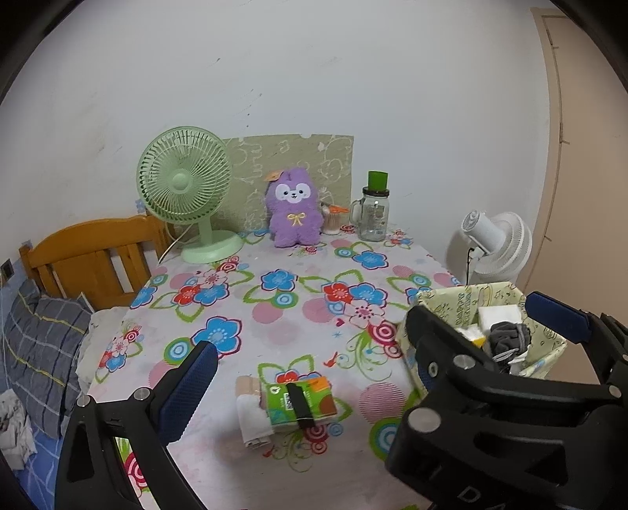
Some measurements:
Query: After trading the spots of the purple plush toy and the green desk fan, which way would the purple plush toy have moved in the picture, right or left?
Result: Left.
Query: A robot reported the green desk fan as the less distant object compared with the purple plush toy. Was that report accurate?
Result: Yes.
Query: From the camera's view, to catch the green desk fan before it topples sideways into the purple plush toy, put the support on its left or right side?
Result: Right.
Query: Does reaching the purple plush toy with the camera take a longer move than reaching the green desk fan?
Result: Yes.
